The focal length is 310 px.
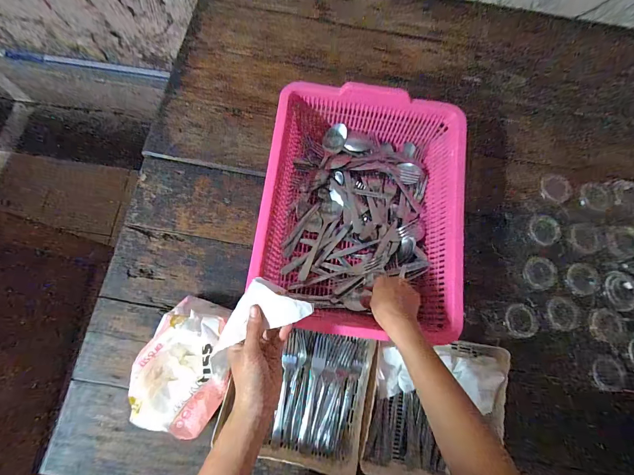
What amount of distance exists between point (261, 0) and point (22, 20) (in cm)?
114.2

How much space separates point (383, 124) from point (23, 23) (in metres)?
1.554

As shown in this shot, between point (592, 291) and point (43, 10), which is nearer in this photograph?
point (592, 291)

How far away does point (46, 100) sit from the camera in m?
1.571

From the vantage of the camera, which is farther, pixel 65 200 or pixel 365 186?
pixel 65 200

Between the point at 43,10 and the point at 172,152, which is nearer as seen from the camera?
the point at 172,152

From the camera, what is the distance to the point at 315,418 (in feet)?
1.660

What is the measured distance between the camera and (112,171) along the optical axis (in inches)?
65.92

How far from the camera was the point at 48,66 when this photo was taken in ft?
4.579

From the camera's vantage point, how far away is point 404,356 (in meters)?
0.397

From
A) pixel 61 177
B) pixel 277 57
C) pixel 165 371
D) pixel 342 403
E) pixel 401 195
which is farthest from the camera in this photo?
pixel 61 177

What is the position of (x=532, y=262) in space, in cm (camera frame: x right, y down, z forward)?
(35.8, 4.2, 52.0)

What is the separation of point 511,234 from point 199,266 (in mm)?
572

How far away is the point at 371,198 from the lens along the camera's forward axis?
576 mm

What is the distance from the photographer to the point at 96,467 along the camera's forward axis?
1.589 ft

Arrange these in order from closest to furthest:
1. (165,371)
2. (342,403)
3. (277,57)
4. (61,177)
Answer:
(165,371), (342,403), (277,57), (61,177)

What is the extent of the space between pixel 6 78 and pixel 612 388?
7.851ft

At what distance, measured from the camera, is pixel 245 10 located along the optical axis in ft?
2.333

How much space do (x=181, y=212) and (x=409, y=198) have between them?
0.431 meters

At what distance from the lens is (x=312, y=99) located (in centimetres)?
53.8

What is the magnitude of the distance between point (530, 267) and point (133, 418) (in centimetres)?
65.1

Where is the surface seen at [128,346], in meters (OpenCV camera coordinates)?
(-0.322, 0.187, 0.534)

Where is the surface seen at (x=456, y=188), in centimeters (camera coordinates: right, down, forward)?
(21.8, -7.7, 49.0)
